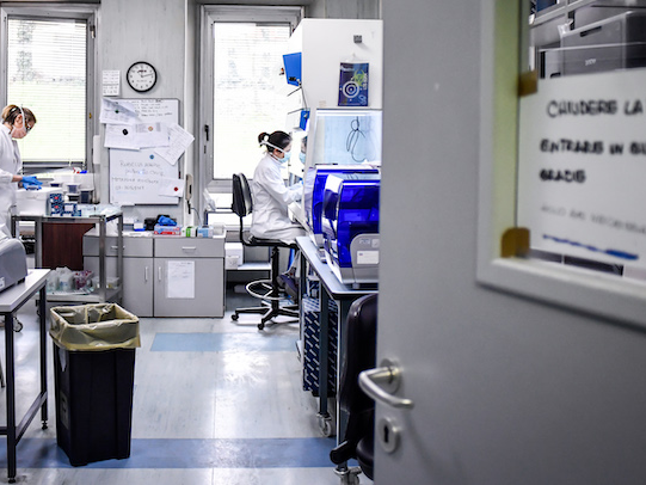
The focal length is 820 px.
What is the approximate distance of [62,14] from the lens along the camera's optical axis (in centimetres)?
661

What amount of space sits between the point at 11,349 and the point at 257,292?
3.67 metres

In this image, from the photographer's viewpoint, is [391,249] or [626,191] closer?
[626,191]

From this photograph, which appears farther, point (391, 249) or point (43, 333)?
point (43, 333)

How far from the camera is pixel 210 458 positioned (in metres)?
3.24

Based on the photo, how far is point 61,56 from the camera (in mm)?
6671

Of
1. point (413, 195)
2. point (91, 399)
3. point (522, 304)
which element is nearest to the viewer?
point (522, 304)

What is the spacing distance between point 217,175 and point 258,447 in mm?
4012

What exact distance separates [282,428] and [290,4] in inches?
169

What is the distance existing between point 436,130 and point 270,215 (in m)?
4.72

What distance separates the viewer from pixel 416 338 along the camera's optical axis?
1098 mm

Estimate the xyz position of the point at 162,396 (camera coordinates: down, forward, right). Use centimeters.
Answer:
(75, 399, -78)

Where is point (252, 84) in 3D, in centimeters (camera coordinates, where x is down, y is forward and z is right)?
(-134, 695, -60)

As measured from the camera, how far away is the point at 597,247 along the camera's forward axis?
30.6 inches

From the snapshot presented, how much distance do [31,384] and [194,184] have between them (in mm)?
3148

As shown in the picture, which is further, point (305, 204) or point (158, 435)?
point (305, 204)

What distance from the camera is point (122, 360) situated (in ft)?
10.2

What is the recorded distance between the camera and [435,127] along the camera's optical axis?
1022mm

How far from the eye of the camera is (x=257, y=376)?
4.38m

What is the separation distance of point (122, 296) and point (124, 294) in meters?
0.02

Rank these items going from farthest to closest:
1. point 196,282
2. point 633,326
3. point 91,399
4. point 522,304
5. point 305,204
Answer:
point 196,282, point 305,204, point 91,399, point 522,304, point 633,326

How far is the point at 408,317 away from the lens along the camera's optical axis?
1.12m

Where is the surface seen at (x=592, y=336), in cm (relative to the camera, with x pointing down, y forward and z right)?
(9, 77, 25)
